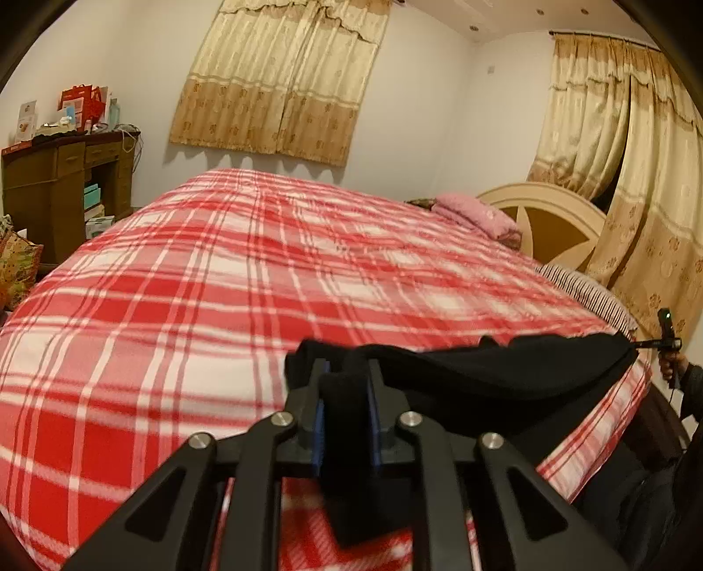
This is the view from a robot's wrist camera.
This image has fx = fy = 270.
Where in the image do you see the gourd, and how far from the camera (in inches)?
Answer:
I can't see the gourd here.
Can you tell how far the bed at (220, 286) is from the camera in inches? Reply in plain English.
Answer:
The bed at (220, 286) is at a depth of 9.7 inches.
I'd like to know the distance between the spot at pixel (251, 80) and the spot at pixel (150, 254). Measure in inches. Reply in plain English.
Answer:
The direct distance between the spot at pixel (251, 80) and the spot at pixel (150, 254) works out to 87.4 inches.
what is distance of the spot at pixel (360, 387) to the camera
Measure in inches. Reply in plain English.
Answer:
The spot at pixel (360, 387) sits 4.4 inches from the camera.
